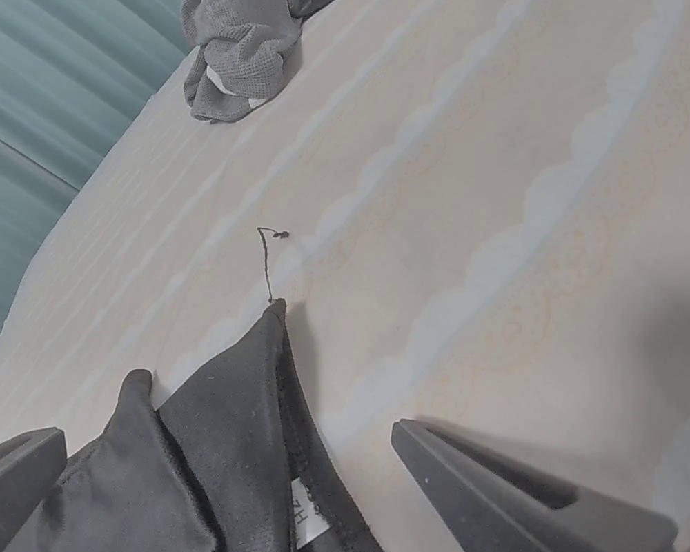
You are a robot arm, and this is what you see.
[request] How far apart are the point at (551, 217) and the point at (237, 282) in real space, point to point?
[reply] Best guess: 14.5 centimetres.
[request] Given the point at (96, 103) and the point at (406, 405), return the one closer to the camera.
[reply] the point at (406, 405)
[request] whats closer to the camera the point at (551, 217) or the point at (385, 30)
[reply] The point at (551, 217), it seems.
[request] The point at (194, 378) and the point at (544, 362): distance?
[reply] Estimated: 13.4 centimetres.
